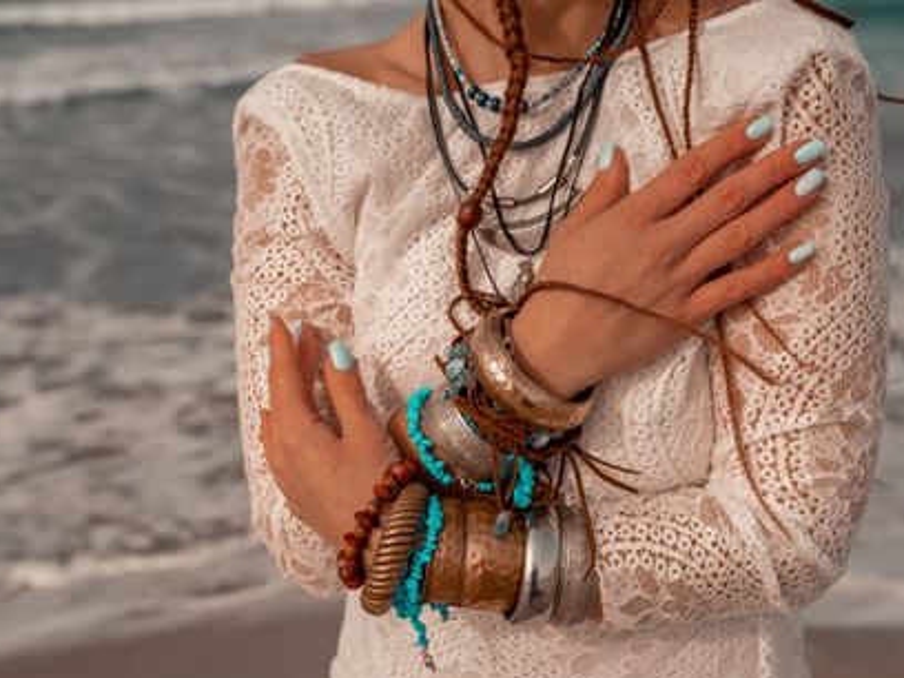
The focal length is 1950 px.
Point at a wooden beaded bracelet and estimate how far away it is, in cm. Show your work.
Pixel: (373, 519)
Opposite edges: (342, 581), (406, 457)
Size in the image = sqrt((406 - 342)^2 + (581 - 457)^2) = 140 px
Physical size ≈ 7.1 cm
Depth = focal length * physical size / size in the image = 1950 * 7.1 / 140 = 98.9 cm
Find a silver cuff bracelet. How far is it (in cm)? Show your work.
Pixel: (572, 568)
Opposite edges: (570, 625), (574, 506)
Size in the image = sqrt((574 - 570)^2 + (625 - 506)^2) = 119 px
Physical size ≈ 6.1 cm
Depth = focal length * physical size / size in the image = 1950 * 6.1 / 119 = 100.0 cm
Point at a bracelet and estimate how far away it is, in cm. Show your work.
Pixel: (415, 579)
Opposite edges: (426, 665), (430, 495)
Size in the image = sqrt((430 - 426)^2 + (665 - 495)^2) = 170 px
Physical size ≈ 8.6 cm
Depth = focal length * physical size / size in the image = 1950 * 8.6 / 170 = 98.6 cm
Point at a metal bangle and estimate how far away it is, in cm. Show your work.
Pixel: (393, 548)
Opposite edges: (371, 612), (417, 484)
Size in the image = sqrt((417 - 371)^2 + (612 - 484)^2) = 136 px
Physical size ≈ 6.8 cm
Depth = focal length * physical size / size in the image = 1950 * 6.8 / 136 = 97.5 cm
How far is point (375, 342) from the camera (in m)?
1.07
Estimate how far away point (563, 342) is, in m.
0.98
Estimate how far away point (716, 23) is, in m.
1.01
